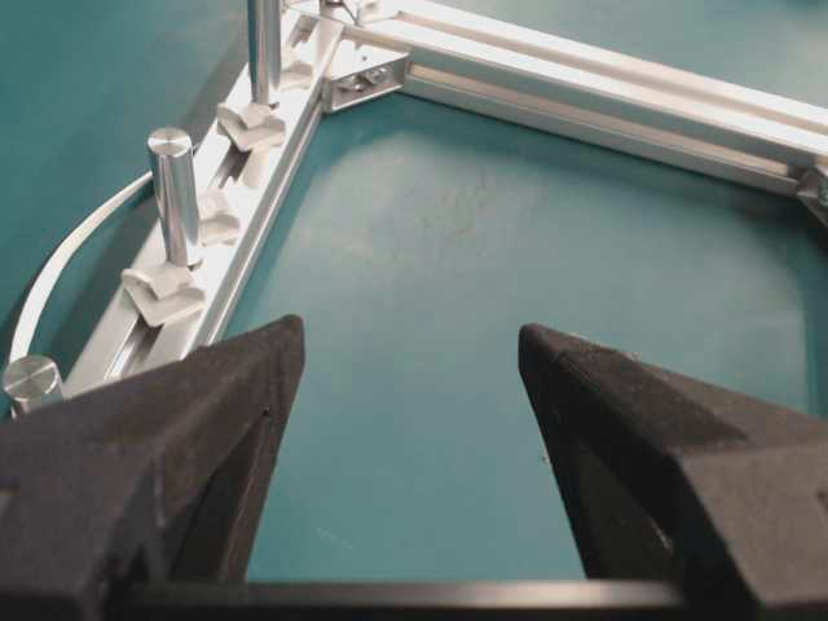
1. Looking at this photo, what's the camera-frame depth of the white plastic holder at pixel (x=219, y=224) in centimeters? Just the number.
27.5
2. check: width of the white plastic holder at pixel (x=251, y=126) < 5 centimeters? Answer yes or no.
Yes.
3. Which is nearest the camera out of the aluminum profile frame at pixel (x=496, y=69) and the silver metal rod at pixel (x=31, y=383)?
silver metal rod
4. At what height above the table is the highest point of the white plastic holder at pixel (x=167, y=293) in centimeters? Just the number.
3.7
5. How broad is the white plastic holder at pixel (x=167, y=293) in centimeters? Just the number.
1.9
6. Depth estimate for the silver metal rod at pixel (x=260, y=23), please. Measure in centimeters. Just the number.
28.2
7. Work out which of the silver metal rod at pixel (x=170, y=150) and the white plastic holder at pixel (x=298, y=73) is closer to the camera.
silver metal rod
